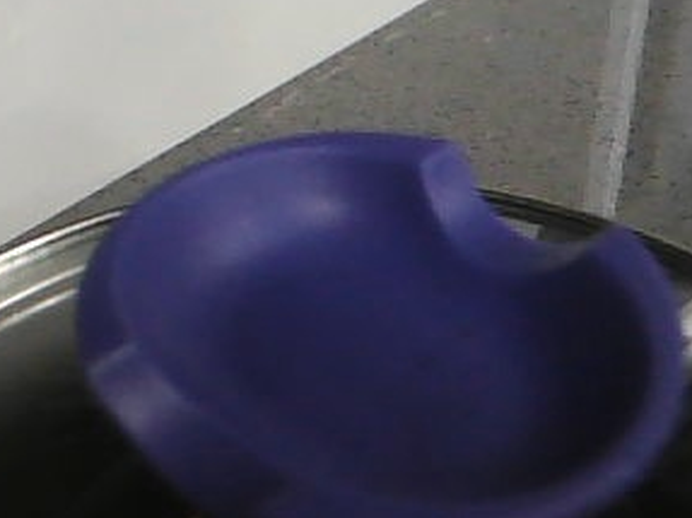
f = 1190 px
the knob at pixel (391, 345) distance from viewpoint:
13 centimetres.
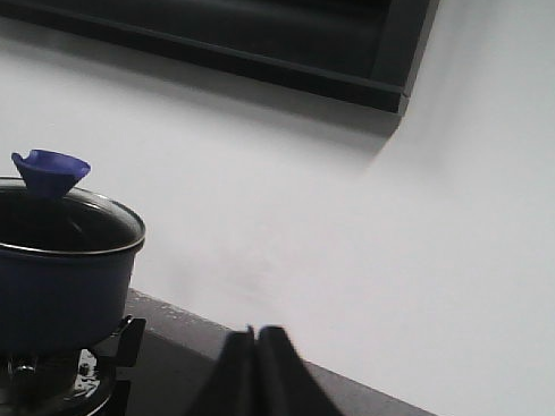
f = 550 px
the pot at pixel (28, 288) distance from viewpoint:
38 centimetres.
